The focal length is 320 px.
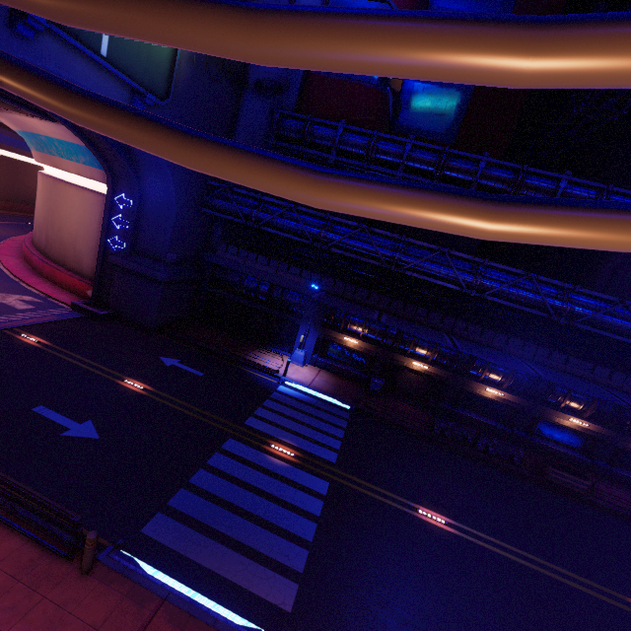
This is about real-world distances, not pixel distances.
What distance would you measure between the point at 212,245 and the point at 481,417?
23.5m

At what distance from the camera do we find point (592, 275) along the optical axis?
86.3 feet

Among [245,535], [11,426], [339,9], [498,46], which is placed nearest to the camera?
[498,46]

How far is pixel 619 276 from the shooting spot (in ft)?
85.0

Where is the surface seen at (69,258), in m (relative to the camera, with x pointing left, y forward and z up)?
(18.85, 24.17, 4.34)

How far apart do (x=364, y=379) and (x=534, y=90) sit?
44011 mm

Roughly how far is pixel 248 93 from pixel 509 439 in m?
30.1

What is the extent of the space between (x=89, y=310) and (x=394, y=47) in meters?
25.2

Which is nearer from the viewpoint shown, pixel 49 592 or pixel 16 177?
pixel 49 592

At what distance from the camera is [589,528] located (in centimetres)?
1484

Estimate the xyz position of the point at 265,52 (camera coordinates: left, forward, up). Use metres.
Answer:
(0.13, 0.85, 0.71)

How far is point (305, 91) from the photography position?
2484 cm

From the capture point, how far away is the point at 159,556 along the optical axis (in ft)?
27.1

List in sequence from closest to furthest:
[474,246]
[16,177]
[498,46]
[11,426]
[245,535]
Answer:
[498,46] → [245,535] → [11,426] → [474,246] → [16,177]

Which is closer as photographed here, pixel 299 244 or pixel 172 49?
pixel 172 49

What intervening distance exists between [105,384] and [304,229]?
14017 mm

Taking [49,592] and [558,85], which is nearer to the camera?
[558,85]

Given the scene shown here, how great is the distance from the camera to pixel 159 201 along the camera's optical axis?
20.5 metres

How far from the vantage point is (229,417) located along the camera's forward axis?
14.9m

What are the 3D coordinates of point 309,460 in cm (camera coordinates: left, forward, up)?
(28, 1360, -627)

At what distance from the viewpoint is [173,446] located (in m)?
12.1

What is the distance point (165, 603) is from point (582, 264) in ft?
127

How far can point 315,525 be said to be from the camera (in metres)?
10.6
